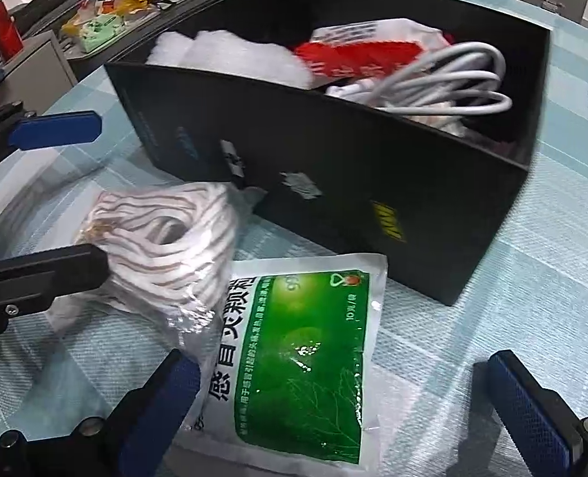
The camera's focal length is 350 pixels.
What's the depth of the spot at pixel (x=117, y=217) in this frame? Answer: It's 142 millimetres away.
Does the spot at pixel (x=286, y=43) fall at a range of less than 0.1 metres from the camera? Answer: no
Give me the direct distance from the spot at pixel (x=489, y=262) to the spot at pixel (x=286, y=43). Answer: About 186 millimetres, straight-line.
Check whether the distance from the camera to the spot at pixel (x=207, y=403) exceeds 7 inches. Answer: no
